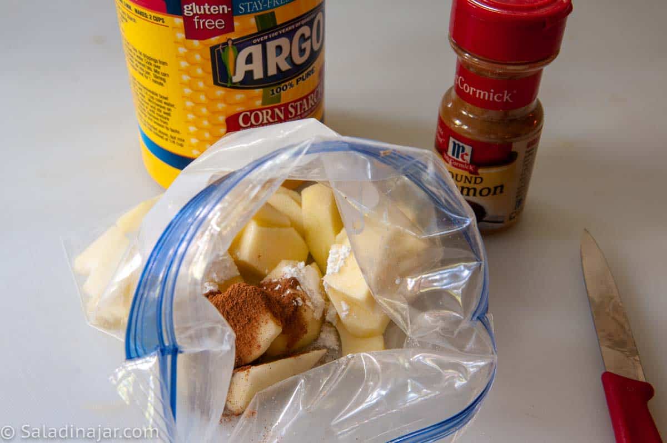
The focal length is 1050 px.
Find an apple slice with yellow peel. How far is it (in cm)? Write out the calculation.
Pixel: (265, 378)
Endpoints: (227, 397), (323, 349)
Apparent size = sqrt((323 - 227)^2 + (397 - 349)^2) = 107 px
Real size: about 4.5 cm
Distance = focal length * real size / apparent size = 1050 * 4.5 / 107 = 44.2 cm
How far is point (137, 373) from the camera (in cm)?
41.1
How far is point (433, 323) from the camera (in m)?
0.464
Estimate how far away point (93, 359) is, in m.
0.481
